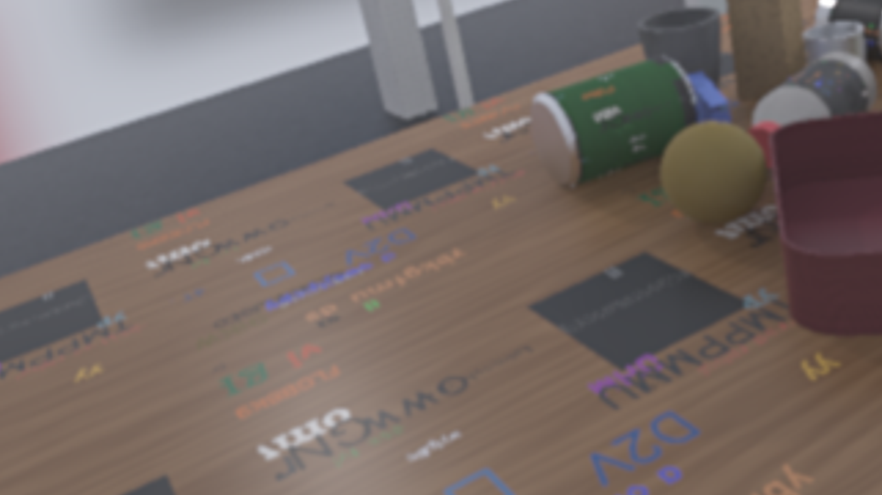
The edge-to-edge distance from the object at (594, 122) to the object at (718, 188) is 0.063 m.
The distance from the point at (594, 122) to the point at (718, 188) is 0.131 m.
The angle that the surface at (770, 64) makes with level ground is 89°.
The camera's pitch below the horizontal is 25°.
